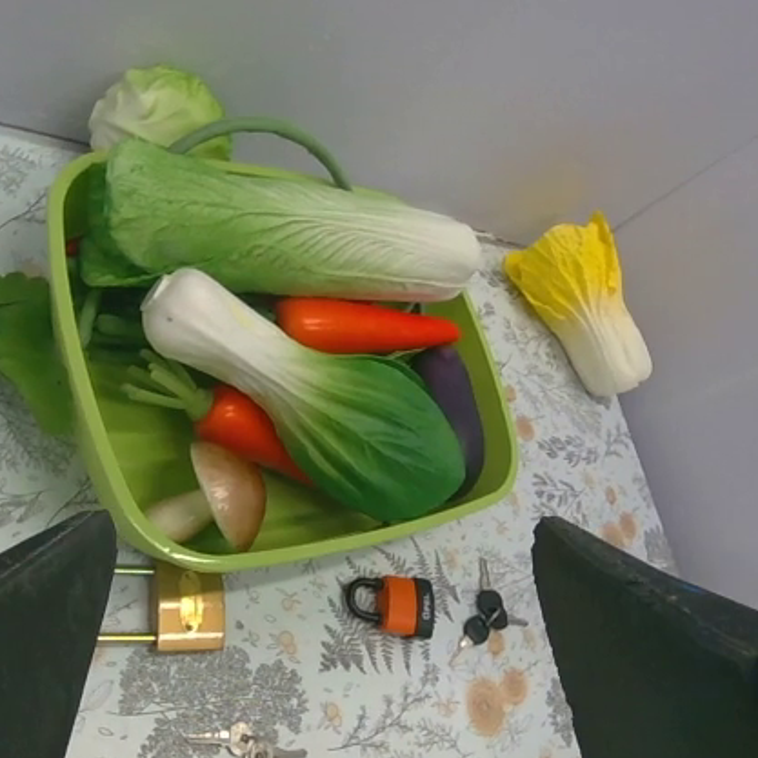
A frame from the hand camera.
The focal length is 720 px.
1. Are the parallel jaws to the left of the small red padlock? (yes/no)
yes
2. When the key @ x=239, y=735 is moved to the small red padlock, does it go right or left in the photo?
right
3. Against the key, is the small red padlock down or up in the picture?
up
